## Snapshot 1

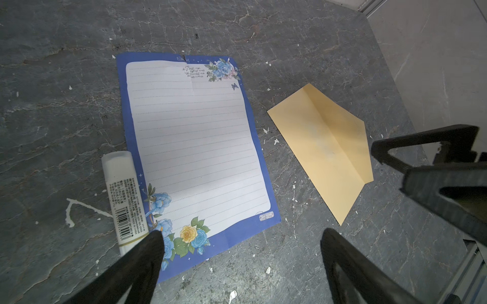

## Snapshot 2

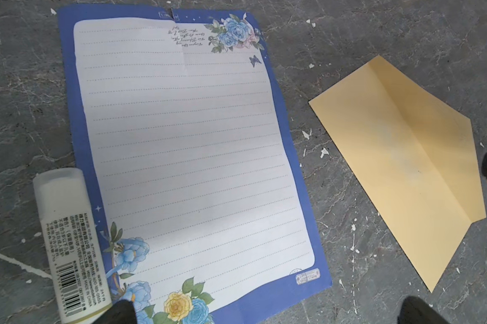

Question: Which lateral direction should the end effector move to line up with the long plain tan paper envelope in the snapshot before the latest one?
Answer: right

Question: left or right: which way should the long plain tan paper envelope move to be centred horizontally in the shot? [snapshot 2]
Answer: left

